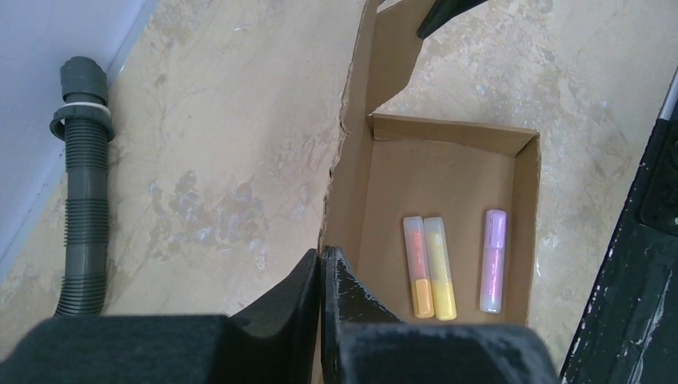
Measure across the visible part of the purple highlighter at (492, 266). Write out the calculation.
Actual size: about 11.8 cm
Opposite edges: (490, 312), (496, 209)
Apparent size = sqrt((496 - 490)^2 + (312 - 209)^2) = 103 px
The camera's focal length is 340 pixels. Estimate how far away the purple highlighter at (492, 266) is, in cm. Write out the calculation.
Depth = focal length * actual size / apparent size = 340 * 11.8 / 103 = 39.0 cm
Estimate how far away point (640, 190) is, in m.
0.402
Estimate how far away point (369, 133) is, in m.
0.436
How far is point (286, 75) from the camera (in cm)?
47.8
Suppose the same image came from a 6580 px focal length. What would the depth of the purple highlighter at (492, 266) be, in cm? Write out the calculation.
Depth = focal length * actual size / apparent size = 6580 * 11.8 / 103 = 753.8 cm
